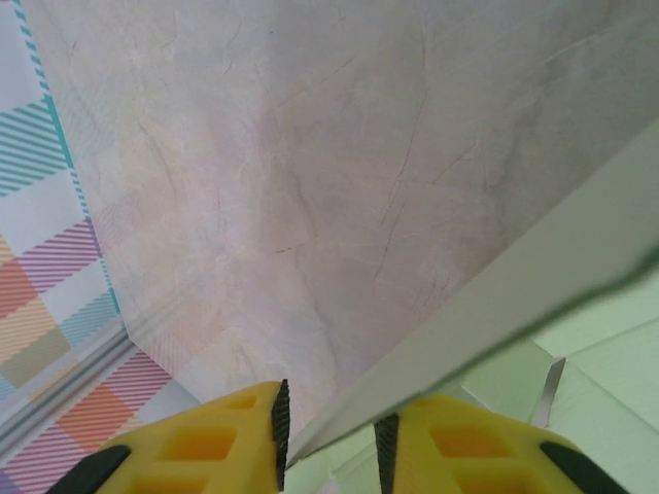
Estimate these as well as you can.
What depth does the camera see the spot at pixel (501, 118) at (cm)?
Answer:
About 14.8 centimeters.
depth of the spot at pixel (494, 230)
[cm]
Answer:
About 17.6 centimeters.
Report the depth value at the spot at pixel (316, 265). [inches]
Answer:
About 10.5 inches.
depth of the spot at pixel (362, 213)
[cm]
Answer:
About 21.7 centimeters.
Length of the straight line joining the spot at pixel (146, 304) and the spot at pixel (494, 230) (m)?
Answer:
About 0.487 meters.
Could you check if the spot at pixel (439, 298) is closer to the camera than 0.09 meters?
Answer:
No.
